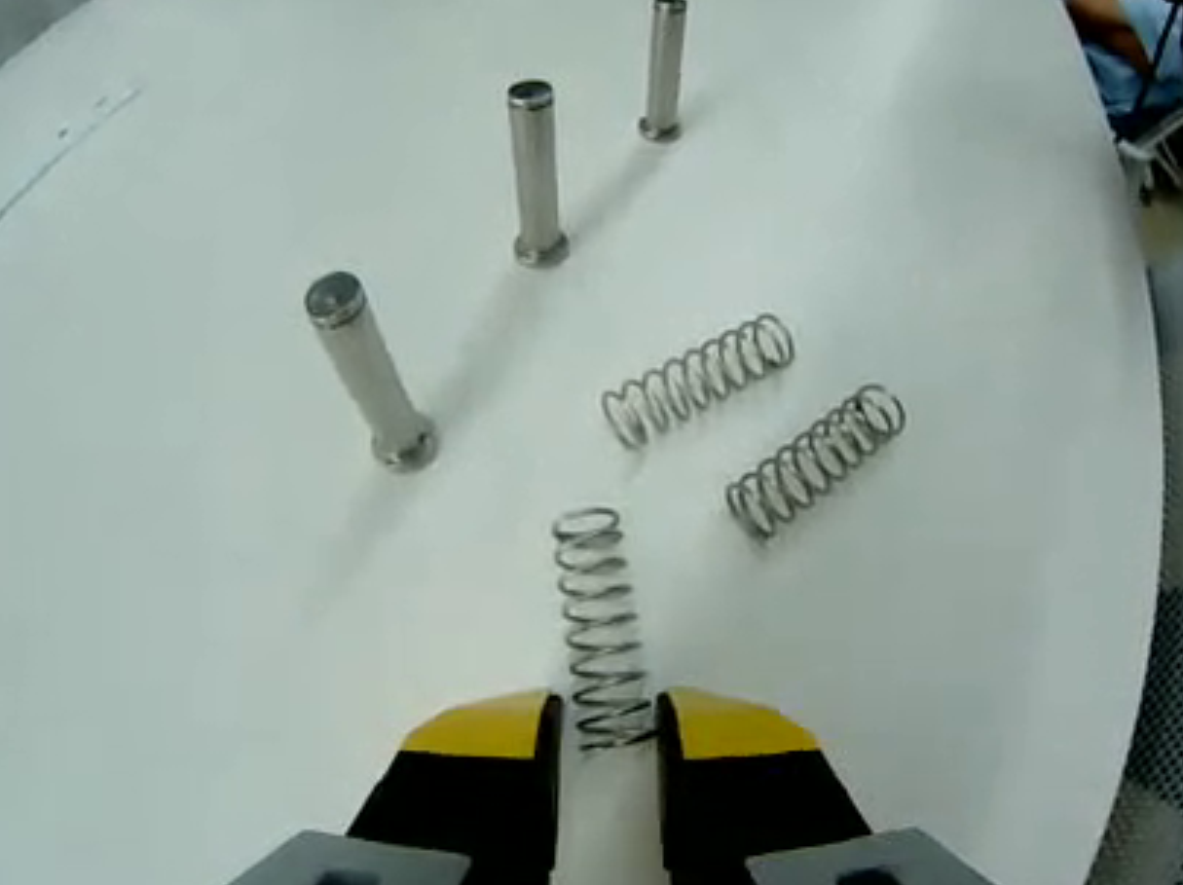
Prompt: With zero at the image's left edge, would a horizontal ruler reading at the metal pin at (404, 430) exceed one at the coiled steel spring at (611, 708)?
Response: No

Prompt: Suppose someone exchanges the positions of the coiled steel spring at (611, 708) and the metal pin at (404, 430); where would the metal pin at (404, 430) sit relative to the coiled steel spring at (611, 708) in the photo, left or right?
Response: Right

